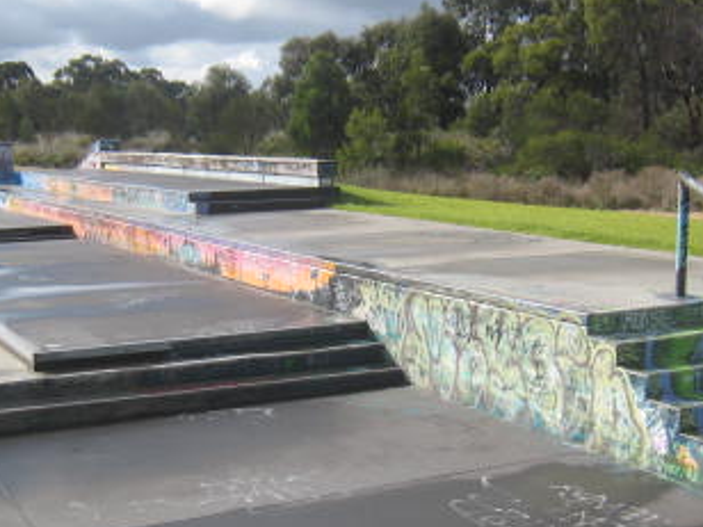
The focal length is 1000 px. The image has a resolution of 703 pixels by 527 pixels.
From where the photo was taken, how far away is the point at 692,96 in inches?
1316

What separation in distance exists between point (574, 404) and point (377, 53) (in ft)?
154

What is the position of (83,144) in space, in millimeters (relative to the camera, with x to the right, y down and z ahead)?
(-13529, -5984, 50580)

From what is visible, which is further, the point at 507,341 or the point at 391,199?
the point at 391,199

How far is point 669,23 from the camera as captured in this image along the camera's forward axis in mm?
35231

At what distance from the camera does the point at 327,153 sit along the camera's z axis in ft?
115

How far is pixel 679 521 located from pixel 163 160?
22.5 m

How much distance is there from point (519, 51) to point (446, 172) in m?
15.6

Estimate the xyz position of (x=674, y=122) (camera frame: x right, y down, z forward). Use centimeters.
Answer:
(1026, -449, 3196)

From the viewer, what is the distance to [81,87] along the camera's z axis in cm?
7602

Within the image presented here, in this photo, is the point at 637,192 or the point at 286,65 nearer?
the point at 637,192

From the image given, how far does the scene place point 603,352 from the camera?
613 centimetres

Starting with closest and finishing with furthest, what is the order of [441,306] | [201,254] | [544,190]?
[441,306] < [201,254] < [544,190]

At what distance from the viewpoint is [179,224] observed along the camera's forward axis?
13.5 meters

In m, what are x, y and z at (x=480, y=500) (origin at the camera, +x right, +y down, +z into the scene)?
(0.69, 1.28, 5.38)

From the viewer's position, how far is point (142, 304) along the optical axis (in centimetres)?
940

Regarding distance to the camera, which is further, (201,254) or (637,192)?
(637,192)

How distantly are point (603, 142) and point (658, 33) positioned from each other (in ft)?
41.4

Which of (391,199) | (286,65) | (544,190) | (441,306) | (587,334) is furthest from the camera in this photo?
(286,65)

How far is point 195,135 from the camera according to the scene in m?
60.5

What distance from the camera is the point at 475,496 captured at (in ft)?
17.9

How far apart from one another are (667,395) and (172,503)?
2.97 meters

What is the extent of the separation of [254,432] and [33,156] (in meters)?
40.7
